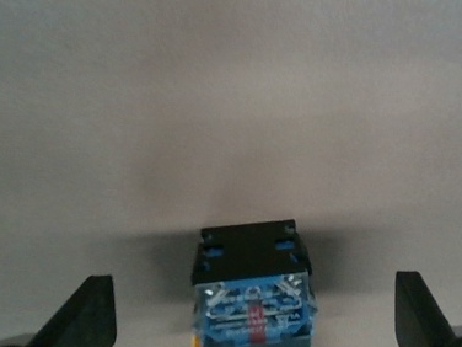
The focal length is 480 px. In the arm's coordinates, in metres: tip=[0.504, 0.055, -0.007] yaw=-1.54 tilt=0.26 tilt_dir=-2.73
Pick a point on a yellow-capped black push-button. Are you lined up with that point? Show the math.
Yellow-capped black push-button: pixel (251, 311)
Where the gripper would land: (257, 284)
Gap right in the picture ≈ -0.003 m
Gap up in the picture ≈ 0.008 m, ignoring height (the point only appears below the landing spot because of the viewpoint)
Picture right, in the arm's axes = (cos(yaw), sin(yaw)) = (cos(-1.54), sin(-1.54)) = (0.031, -1.000)
Picture up, in the arm's axes = (-sin(yaw), cos(yaw)) = (1.000, 0.031)
Move = gap right * picture right + gap up * picture up = -0.003 * (0.031, -1.000) + 0.008 * (1.000, 0.031) = (0.008, 0.003) m
Target = tip + move = (0.504, 0.055) + (0.008, 0.003) = (0.512, 0.058) m
Length of the move = sqrt(0.008^2 + 0.003^2) = 0.009 m
Lined up (within 0.02 m)? 0.009 < 0.02, so yes
